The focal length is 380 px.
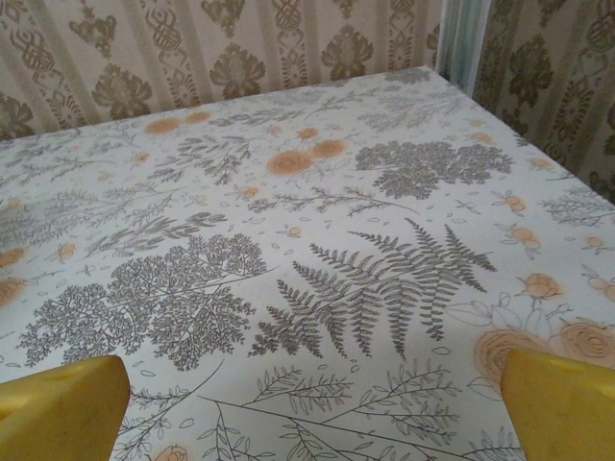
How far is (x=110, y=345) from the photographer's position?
21.8cm

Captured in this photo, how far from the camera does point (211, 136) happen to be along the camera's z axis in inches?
15.71

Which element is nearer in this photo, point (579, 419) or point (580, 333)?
point (579, 419)

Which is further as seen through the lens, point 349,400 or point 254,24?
point 254,24

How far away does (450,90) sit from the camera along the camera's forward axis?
43.0 cm

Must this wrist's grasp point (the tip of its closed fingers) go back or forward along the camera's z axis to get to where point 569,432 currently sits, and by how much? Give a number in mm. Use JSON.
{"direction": "back", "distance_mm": 22}

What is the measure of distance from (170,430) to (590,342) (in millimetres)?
217

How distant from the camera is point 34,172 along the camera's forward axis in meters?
0.379

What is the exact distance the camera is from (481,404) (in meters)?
0.175

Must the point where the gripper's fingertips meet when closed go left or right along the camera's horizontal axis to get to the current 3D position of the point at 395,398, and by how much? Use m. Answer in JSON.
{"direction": "right", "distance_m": 0.040}

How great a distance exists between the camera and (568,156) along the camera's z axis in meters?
0.370

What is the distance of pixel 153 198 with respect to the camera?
325mm

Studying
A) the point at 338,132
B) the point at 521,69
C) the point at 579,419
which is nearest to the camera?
the point at 579,419

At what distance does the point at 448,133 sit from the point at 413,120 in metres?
0.042

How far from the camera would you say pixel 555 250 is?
24.0 centimetres

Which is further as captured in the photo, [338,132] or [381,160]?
[338,132]

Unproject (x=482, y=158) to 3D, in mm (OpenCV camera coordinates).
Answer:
(149, -62, 322)

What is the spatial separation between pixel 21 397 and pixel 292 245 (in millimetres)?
201

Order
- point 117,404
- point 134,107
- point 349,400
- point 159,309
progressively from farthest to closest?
1. point 134,107
2. point 159,309
3. point 349,400
4. point 117,404

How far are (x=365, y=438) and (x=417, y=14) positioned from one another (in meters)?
0.484

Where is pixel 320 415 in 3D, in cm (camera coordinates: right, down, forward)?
(0.5, 8.9, 17.8)

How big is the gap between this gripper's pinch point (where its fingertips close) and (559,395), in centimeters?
5.2

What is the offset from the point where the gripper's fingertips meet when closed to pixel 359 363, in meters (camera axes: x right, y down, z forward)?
(0.025, 0.034, 0.103)

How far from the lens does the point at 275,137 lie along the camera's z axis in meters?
0.385

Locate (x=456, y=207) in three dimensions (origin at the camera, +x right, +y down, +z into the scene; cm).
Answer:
(10.9, -1.7, 27.9)

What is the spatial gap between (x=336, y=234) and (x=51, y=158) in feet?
1.089

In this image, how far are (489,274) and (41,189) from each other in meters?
0.392
